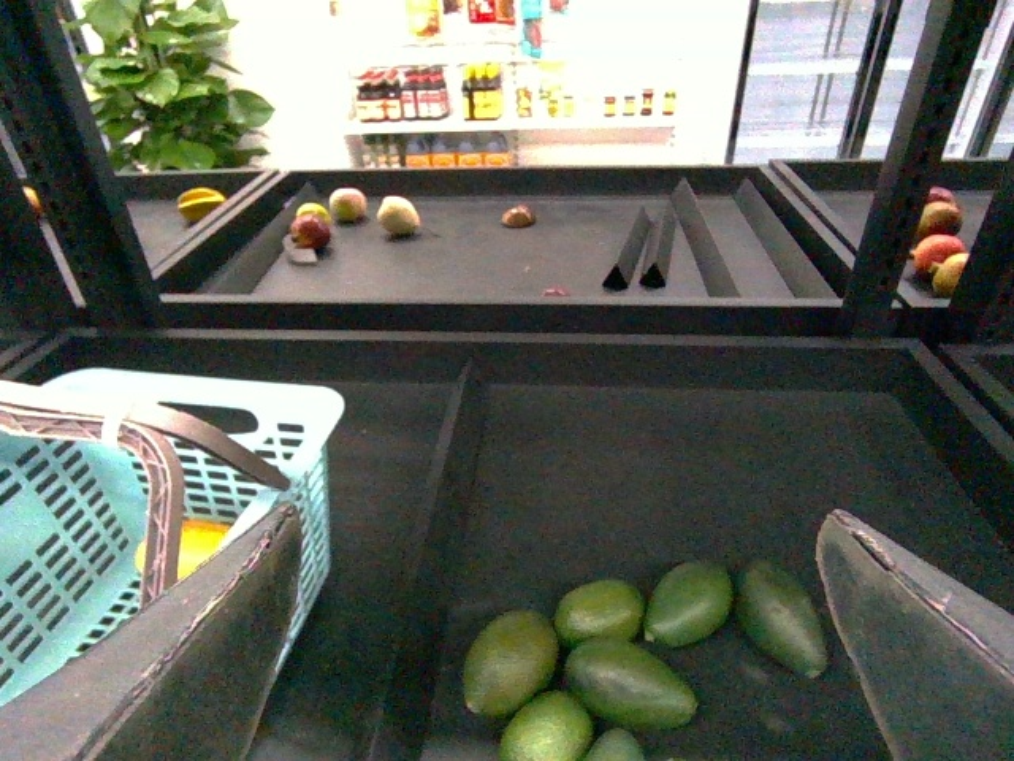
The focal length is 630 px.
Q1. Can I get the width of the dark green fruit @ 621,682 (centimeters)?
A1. ~5.5 centimeters

